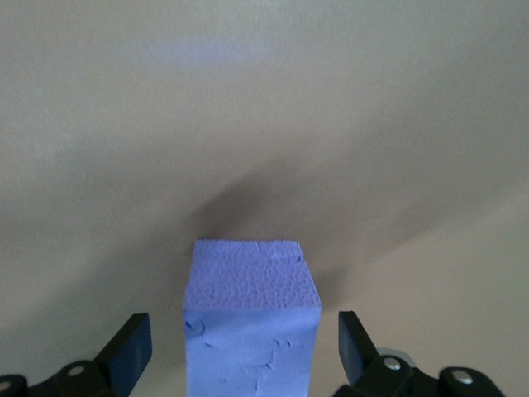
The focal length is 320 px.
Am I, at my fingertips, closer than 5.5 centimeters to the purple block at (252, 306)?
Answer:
Yes.
